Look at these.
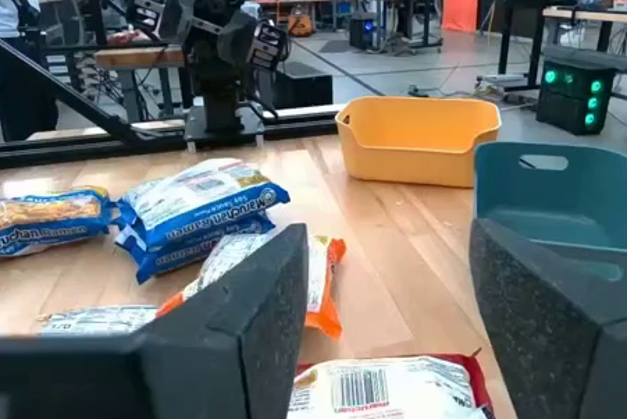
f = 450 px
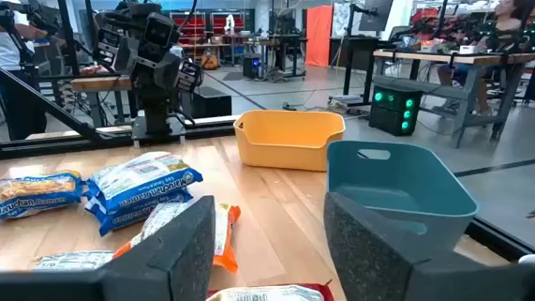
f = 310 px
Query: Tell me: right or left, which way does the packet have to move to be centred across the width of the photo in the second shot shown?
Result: Right
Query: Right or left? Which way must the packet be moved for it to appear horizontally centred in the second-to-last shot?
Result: Right
